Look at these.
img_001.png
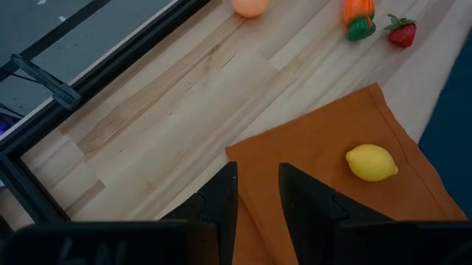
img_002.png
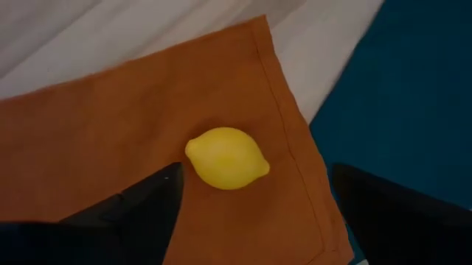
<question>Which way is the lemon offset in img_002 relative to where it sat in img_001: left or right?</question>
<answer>left</answer>
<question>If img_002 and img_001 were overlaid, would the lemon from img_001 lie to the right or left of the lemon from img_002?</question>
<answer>right</answer>
